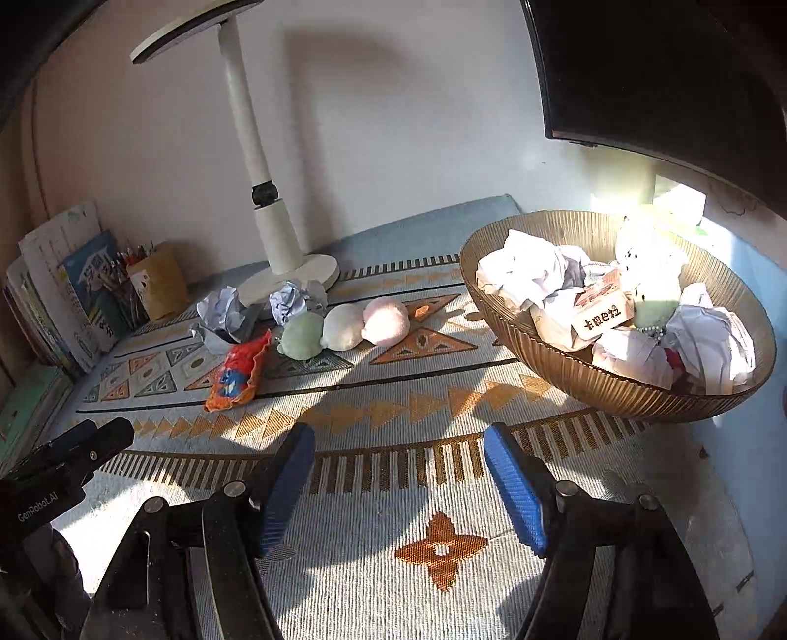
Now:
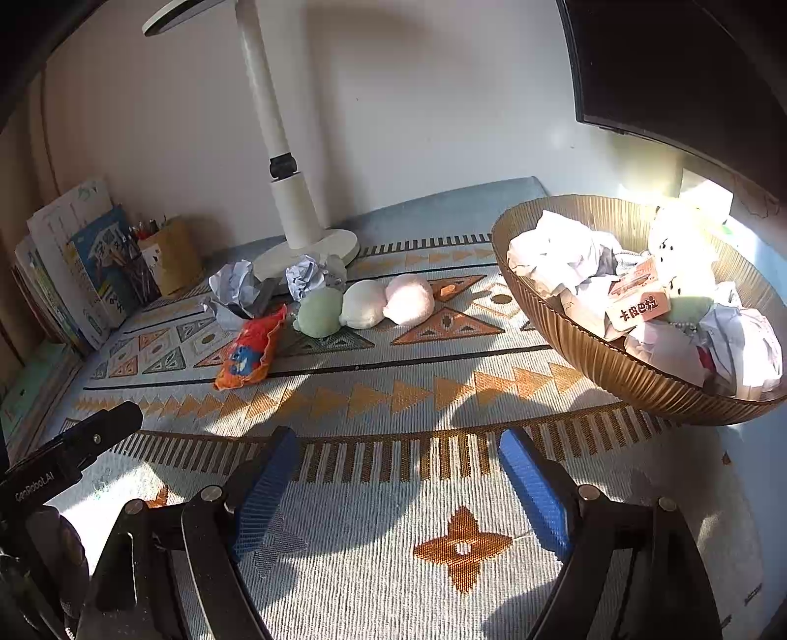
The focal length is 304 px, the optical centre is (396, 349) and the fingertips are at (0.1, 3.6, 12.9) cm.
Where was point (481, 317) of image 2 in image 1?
[454, 334]
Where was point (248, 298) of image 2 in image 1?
[234, 323]
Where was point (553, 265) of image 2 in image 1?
[519, 282]
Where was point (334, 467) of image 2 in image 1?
[319, 480]
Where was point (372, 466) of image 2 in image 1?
[354, 478]
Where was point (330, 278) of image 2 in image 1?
[311, 302]
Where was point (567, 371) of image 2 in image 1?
[538, 382]
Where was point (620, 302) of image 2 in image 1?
[584, 312]
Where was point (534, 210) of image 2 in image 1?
[501, 230]
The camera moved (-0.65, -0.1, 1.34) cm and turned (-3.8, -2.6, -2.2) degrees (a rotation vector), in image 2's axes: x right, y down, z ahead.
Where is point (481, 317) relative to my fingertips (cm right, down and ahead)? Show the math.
In image 1: (454, 334)
Lens distortion: too large to triangulate
Depth ≈ 23.3 cm
Right of the camera ≈ 6.7 cm
Down from the camera ≈ -2.5 cm
From the fingertips = (right, down, depth) - fingertips = (6.7, -2.5, 23.3) - (0.1, 3.6, 12.9) = (6.6, -6.1, 10.4) cm
Would closing now pinch that exact spot? no
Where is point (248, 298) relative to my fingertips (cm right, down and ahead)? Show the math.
In image 1: (234, 323)
Lens distortion: too large to triangulate
Depth ≈ 26.5 cm
Right of the camera ≈ -14.3 cm
Down from the camera ≈ -4.9 cm
From the fingertips = (right, down, depth) - fingertips = (-14.3, -4.9, 26.5) - (0.1, 3.6, 12.9) = (-14.4, -8.5, 13.6) cm
Would closing now pinch that exact spot? no
